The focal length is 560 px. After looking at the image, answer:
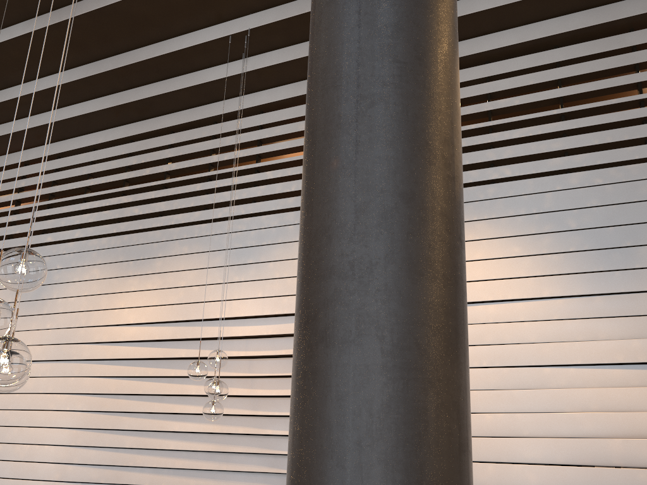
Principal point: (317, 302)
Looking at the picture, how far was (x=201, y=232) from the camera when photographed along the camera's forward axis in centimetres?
583

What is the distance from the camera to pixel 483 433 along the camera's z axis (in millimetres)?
4162

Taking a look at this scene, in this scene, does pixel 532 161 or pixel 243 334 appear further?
pixel 243 334

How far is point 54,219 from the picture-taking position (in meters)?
6.73

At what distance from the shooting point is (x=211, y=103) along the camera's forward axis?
20.6 ft

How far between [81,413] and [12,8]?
4268 mm

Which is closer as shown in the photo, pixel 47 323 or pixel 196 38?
pixel 196 38

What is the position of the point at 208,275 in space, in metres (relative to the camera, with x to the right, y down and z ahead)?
(-1.10, -0.28, 5.64)

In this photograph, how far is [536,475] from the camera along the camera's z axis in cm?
368

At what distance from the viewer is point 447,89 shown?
124 centimetres

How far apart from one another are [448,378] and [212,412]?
3.63 metres

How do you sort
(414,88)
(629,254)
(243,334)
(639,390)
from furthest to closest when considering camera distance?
(243,334), (629,254), (639,390), (414,88)

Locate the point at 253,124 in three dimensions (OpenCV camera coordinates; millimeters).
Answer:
(-689, -1937, 6059)

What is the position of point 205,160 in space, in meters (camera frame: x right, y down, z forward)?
(-1.23, -1.58, 6.17)

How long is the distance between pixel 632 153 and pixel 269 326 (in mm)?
3374

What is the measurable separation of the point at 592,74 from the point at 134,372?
5.15m

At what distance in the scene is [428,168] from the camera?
1.14 metres

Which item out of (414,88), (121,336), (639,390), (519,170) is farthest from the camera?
(121,336)

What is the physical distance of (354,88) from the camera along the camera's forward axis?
1.19 m

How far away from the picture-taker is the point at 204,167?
624 cm

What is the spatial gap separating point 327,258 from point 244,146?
17.5ft

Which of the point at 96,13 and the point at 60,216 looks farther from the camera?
the point at 60,216

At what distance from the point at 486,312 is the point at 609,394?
1076 millimetres
